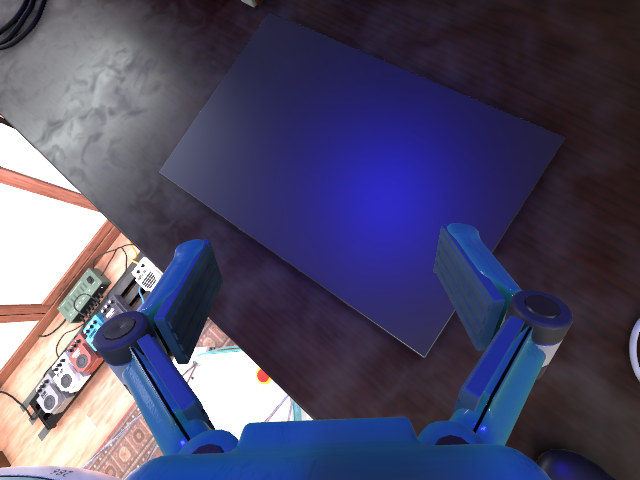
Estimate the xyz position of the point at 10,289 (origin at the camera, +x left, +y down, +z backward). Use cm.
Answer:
(103.9, 16.6, -103.5)

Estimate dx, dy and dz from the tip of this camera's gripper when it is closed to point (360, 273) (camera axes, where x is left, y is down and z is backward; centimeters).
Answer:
(-3.4, 2.4, -14.3)

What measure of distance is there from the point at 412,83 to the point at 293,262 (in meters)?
0.210

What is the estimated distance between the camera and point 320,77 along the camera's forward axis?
0.325m

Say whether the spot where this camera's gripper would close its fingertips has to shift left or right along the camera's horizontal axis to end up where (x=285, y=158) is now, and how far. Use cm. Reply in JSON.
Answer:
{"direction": "left", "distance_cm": 3.8}

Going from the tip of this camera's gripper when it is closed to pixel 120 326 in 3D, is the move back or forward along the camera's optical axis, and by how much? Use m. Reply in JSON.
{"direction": "back", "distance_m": 0.044}

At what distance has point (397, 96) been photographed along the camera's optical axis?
0.993 ft

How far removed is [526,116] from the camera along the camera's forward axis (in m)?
0.290

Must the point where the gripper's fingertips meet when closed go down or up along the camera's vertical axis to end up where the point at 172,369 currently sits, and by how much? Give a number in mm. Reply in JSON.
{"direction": "down", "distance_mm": 27}

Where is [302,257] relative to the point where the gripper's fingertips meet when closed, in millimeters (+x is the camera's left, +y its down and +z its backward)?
(19, 11, -158)

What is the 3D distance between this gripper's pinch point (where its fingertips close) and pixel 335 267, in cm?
15.1

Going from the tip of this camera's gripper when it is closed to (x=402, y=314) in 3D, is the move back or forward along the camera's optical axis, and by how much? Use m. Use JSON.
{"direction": "forward", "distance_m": 0.130}

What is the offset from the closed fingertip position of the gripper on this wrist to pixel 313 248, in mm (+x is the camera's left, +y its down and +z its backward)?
(9, 2, -157)

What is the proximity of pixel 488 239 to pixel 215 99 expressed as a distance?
317 millimetres

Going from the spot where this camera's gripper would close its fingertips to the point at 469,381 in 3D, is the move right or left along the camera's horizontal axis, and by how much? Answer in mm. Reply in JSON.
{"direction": "right", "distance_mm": 32}

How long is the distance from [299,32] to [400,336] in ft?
1.095

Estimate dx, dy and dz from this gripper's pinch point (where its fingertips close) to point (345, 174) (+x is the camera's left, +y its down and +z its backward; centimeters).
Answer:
(-2.2, -7.0, -16.3)

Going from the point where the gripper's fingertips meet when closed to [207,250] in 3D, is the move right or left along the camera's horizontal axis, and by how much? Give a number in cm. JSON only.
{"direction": "left", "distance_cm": 4.9}

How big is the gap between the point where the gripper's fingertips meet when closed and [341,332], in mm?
175

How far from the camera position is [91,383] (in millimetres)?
1157
